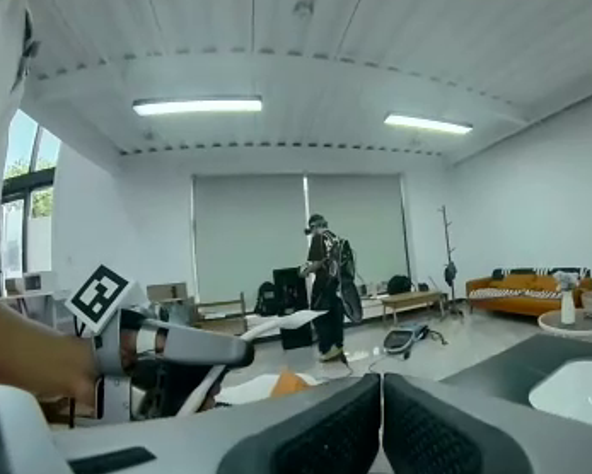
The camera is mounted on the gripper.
what is distance of pixel column 519, row 202 to the camera
Answer in metres. Use a full sentence.
Answer: Pixel column 519, row 202 is at a depth of 2.82m.
Please tell me the depth of pixel column 574, row 319 as seen from the camera. Answer in metres. Use a full sentence.
Answer: Pixel column 574, row 319 appears at a camera distance of 1.01m.
Where along the depth axis is pixel column 435, row 43, counting from the camera (metres)? Use a full sentence.
Answer: Along the camera's viewing axis, pixel column 435, row 43 is 1.77m out.
What distance separates pixel column 574, row 319 from pixel column 181, row 137 (metres)? Use a full sentence.
Answer: The distance separating pixel column 574, row 319 and pixel column 181, row 137 is roughly 4.84m.
